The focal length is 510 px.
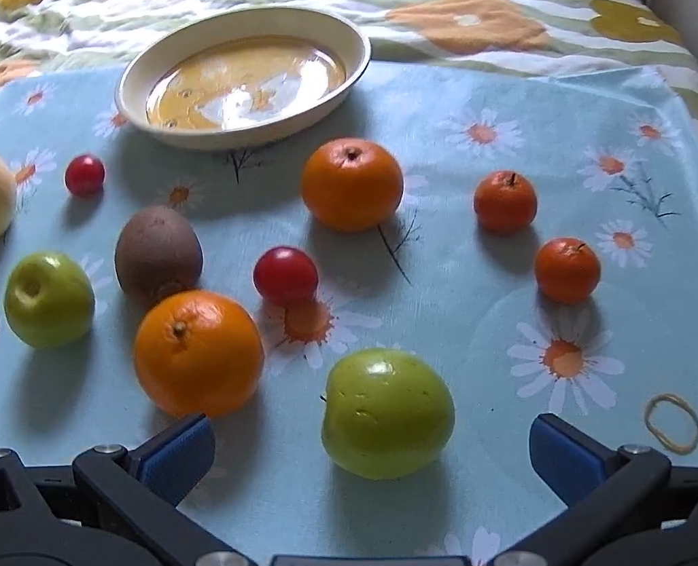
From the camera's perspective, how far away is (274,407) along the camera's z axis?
0.233 metres

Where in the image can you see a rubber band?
[671,420]

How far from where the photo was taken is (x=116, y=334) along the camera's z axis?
0.259 meters

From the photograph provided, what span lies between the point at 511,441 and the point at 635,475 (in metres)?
0.153

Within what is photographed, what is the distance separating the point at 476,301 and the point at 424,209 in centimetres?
7.0

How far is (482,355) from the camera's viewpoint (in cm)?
24.5

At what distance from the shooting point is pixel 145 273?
0.246m

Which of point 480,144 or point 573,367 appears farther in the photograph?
point 480,144

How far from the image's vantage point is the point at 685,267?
0.270m

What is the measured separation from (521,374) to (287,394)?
11.5 cm

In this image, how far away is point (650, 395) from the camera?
0.739 ft

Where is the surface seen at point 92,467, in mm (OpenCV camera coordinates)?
(-47, 33, 79)

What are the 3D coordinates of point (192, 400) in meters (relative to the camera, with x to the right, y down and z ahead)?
(-0.066, 0.049, 0.202)

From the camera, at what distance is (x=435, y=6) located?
32.67 inches

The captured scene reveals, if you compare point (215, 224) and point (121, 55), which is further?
point (121, 55)

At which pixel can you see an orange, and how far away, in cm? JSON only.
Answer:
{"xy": [197, 352], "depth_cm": 20.1}

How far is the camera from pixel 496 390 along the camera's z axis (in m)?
0.234

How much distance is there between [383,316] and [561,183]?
15.9 cm

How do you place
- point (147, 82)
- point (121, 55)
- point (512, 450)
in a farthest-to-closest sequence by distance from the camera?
point (121, 55) > point (147, 82) > point (512, 450)
